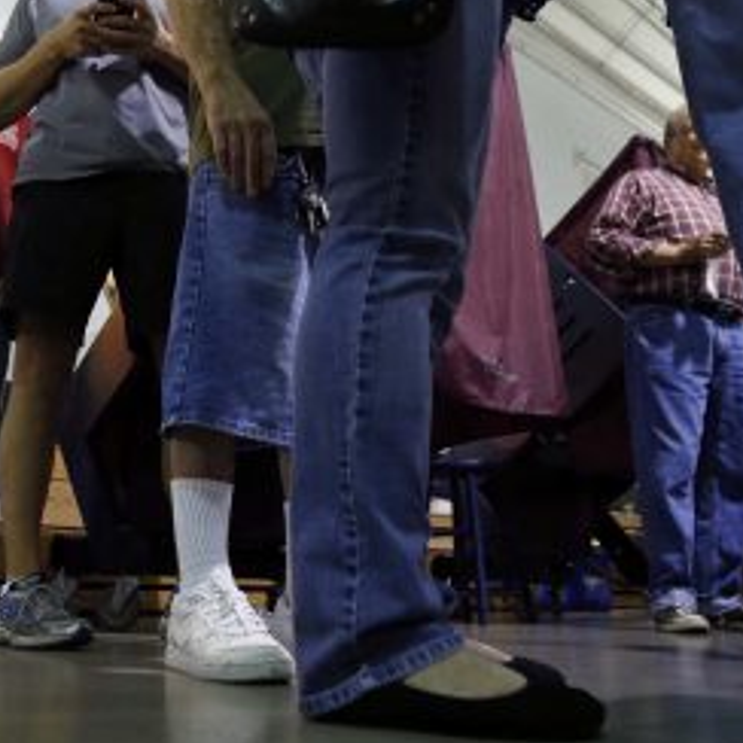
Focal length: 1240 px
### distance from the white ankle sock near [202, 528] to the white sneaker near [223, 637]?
about 16 centimetres

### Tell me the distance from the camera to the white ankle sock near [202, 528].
about 171 centimetres

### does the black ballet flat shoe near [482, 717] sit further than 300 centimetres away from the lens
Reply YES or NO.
NO

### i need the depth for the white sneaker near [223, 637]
about 162 centimetres

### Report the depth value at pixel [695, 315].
about 319 centimetres

